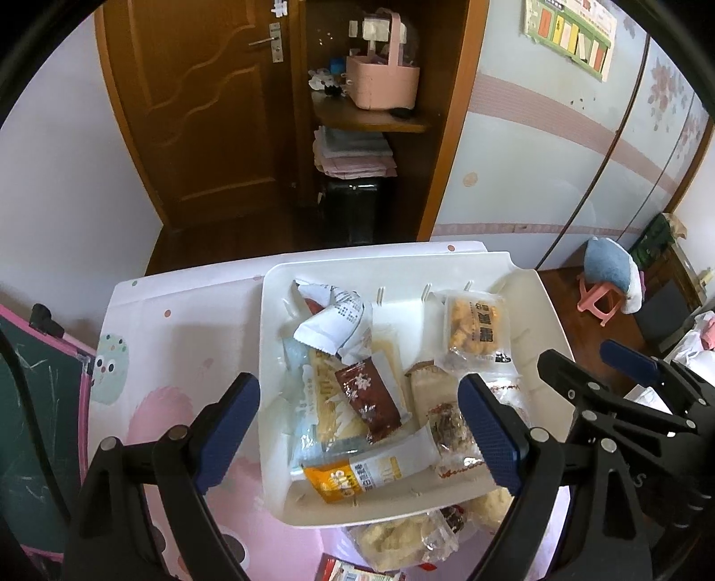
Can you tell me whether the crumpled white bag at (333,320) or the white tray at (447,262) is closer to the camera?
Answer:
The crumpled white bag
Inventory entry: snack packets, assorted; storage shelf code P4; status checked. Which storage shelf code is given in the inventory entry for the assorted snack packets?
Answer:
P4
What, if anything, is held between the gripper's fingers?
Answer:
The gripper does not appear to be holding anything.
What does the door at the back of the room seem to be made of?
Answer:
Brown wood
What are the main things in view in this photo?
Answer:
A white tray of wrapped snack packets on a patterned table, with a door, shelves, a pink basket, a chalkboard and black gripper parts around it.
